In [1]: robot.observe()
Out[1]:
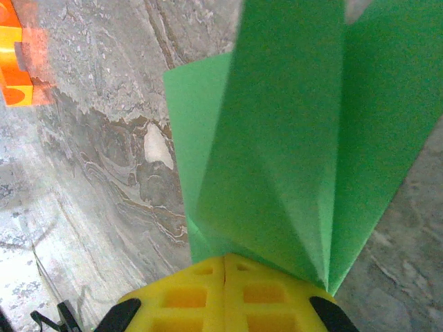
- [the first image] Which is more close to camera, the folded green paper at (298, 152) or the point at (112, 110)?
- the folded green paper at (298, 152)
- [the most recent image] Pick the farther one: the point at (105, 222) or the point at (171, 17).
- the point at (105, 222)
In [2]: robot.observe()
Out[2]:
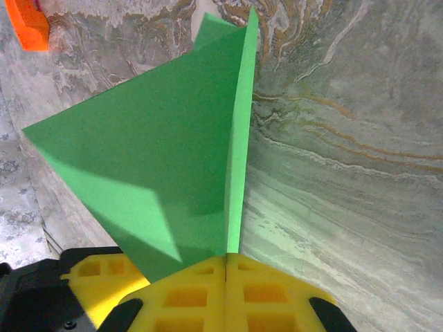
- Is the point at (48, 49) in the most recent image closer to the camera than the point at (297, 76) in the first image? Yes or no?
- no
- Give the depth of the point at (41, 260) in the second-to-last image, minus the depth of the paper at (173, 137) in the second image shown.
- 418 mm
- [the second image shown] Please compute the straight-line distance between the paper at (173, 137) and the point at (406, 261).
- approx. 89 mm
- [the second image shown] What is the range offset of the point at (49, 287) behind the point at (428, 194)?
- approx. 46 mm
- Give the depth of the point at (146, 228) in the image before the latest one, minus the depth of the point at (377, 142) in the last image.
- 56 mm
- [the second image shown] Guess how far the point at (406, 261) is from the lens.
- approx. 85 mm
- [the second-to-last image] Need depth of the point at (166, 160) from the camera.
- approx. 108 mm
